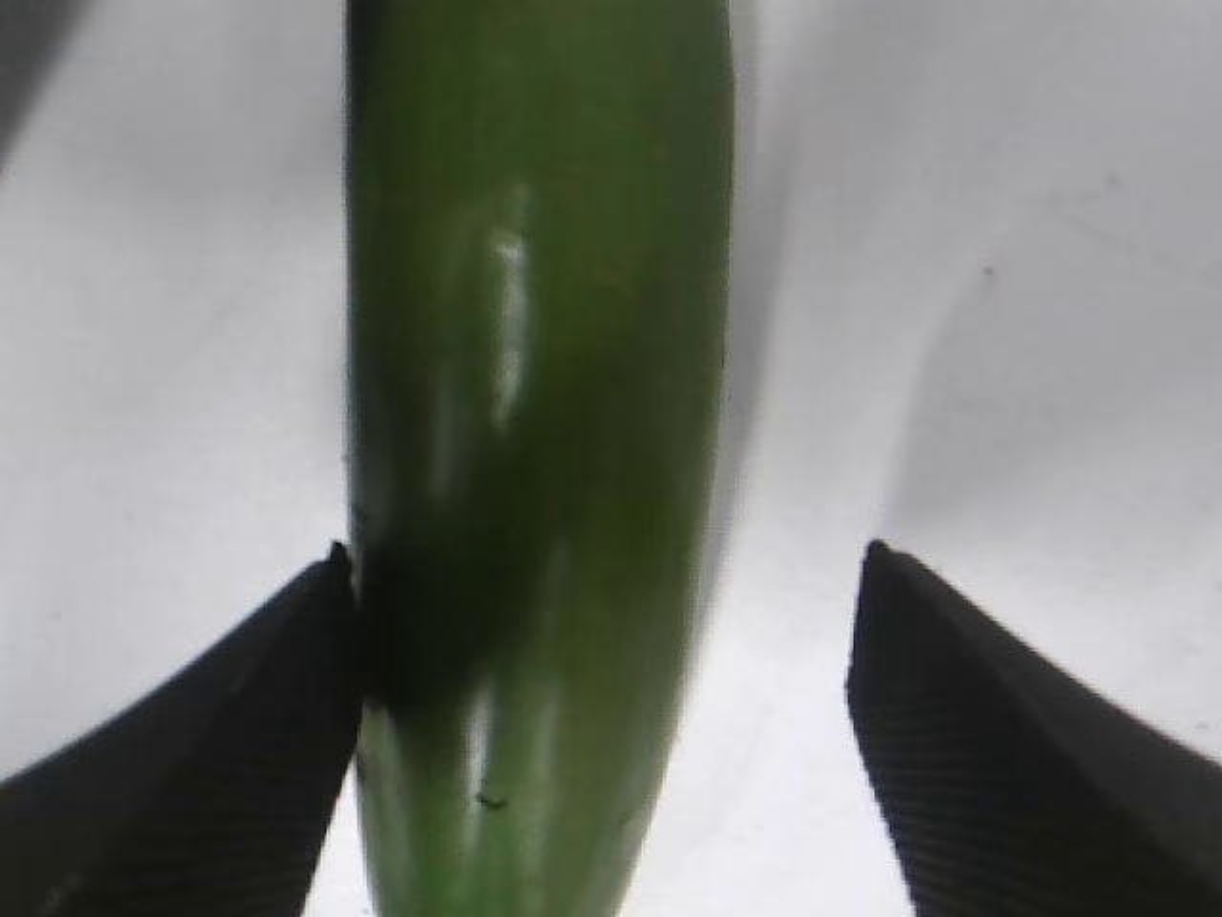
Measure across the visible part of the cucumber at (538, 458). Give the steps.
Real size: about 4.4 cm
Edges: (352, 458), (713, 458)
Size in the image = 713 - 352 = 361 px
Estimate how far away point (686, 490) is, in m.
0.11
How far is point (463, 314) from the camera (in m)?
0.10
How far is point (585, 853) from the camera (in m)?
0.12
